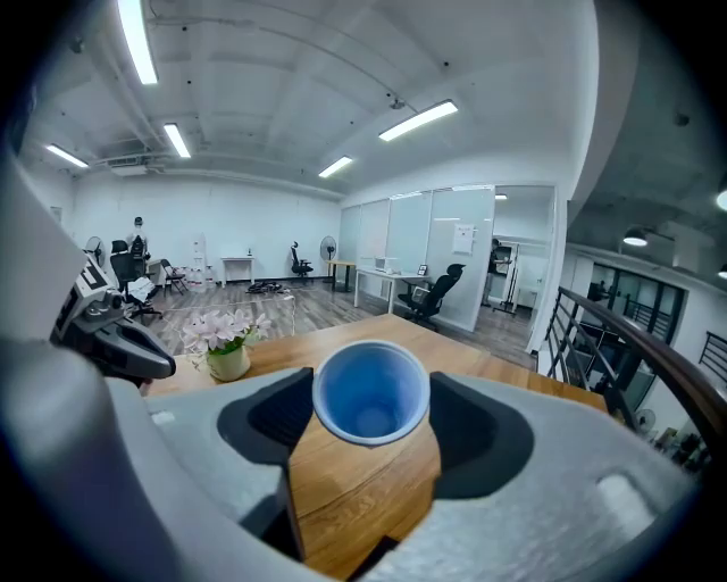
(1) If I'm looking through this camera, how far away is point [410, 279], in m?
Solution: about 2.73 meters
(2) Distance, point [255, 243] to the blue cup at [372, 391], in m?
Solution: about 5.24 meters
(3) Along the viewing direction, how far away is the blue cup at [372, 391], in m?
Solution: about 0.11 meters
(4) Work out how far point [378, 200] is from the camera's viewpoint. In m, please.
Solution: about 4.06 meters
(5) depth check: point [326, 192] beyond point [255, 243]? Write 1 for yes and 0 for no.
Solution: 1
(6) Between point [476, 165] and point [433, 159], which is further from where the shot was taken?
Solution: point [433, 159]
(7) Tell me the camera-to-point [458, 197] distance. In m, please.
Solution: about 2.59 meters
